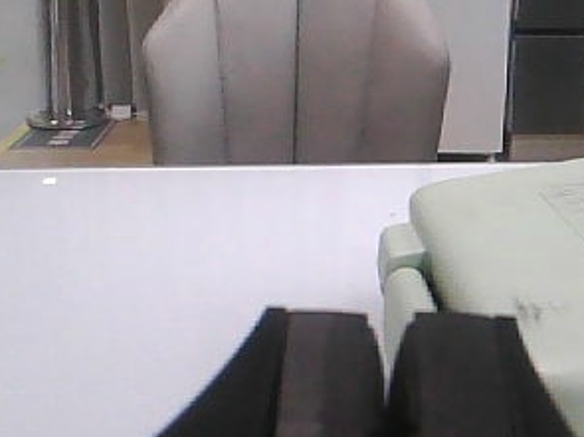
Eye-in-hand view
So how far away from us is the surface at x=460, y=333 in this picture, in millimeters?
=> 109 millimeters.
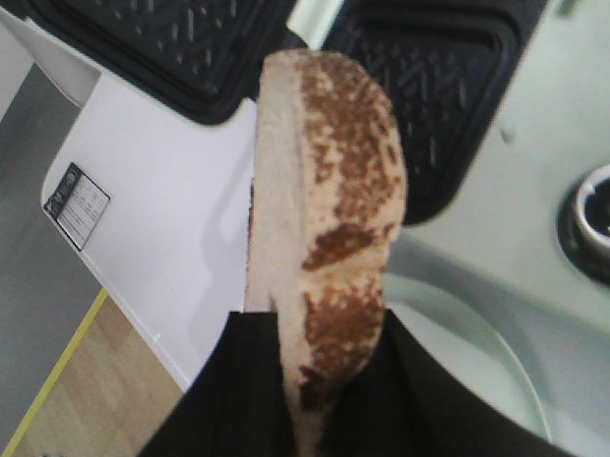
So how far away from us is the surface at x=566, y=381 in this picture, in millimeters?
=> 246 millimeters.
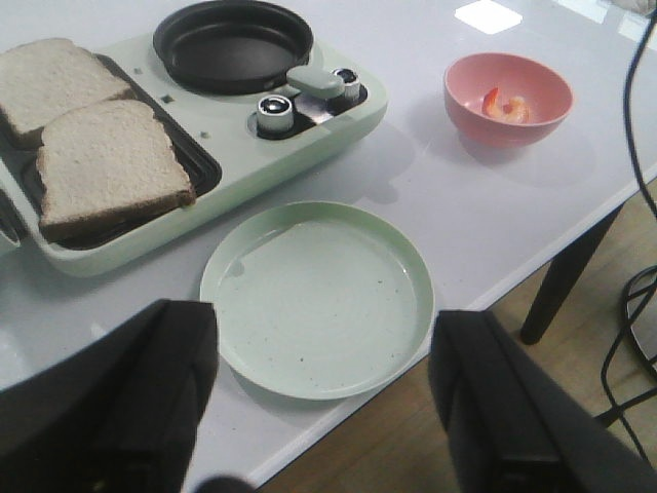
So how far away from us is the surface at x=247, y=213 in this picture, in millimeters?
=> 473 millimeters.
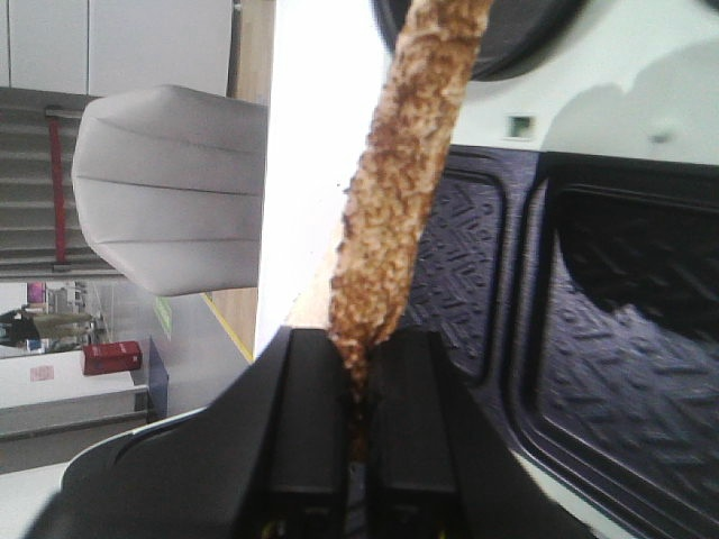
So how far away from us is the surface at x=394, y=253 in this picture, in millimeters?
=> 107 millimeters.
